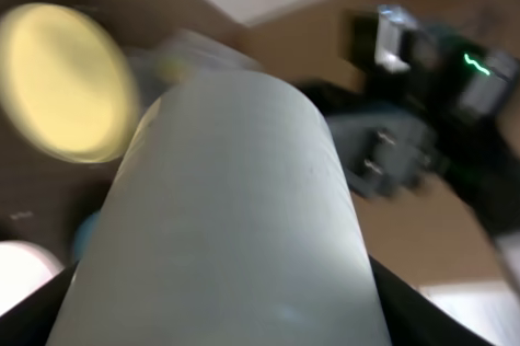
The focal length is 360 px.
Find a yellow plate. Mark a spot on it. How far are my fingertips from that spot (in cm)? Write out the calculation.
Where the fingertips would meet: at (213, 275), depth ≈ 9.5 cm
Yellow plate: at (62, 82), depth ≈ 40.5 cm
Forward = object depth − fingertip depth = 40.5 − 9.5 = 31.0 cm
Right of the fingertips ≈ -17.5 cm
Down from the fingertips ≈ -11.0 cm
Total distance = √(forward² + right² + down²) = √(31.0² + (-17.5)² + (-11.0)²) = 37.3 cm
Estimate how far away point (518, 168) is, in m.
0.275
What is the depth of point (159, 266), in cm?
6.4
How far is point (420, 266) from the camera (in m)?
0.805
